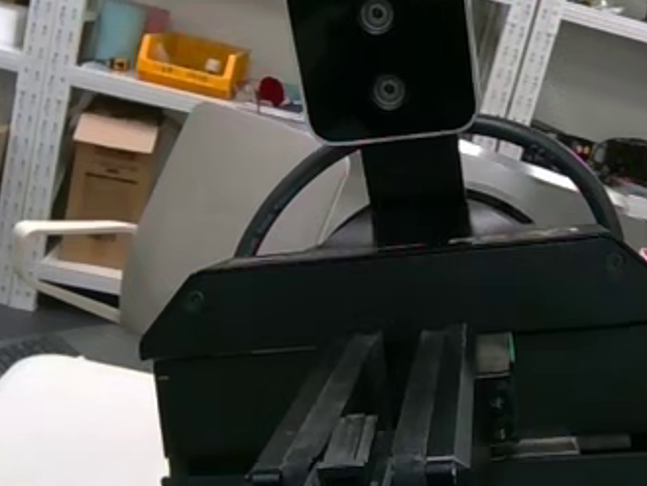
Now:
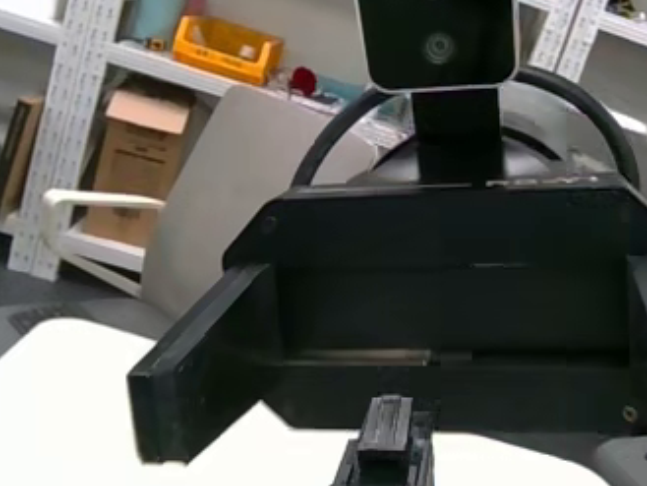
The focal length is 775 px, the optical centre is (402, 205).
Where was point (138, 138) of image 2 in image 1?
[108, 160]
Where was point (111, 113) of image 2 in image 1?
[78, 136]
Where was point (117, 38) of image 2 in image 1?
[79, 61]
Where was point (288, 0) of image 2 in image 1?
[249, 11]
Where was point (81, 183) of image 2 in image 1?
[53, 210]
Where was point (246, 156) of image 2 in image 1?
[217, 173]
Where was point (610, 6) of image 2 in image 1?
out of view
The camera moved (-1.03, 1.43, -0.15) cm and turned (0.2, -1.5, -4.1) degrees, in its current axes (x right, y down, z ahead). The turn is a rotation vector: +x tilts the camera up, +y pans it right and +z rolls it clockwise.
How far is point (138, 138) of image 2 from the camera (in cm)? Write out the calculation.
In image 1: (108, 160)
Lens distortion: small
Corrected for the turn = (108, 160) rotated by (-0.2, 1.5, 4.1) degrees = (135, 143)
Shift in y = 143 - 138 = 5 px, too small to triangulate
Depth ≈ 240.4 cm
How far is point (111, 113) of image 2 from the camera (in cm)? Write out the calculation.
In image 1: (78, 136)
Lens distortion: small
Corrected for the turn = (78, 136) rotated by (-0.2, 1.5, 4.1) degrees = (107, 117)
Shift in x = 107 - 111 = -4 px, too small to triangulate
Depth ≈ 232.3 cm
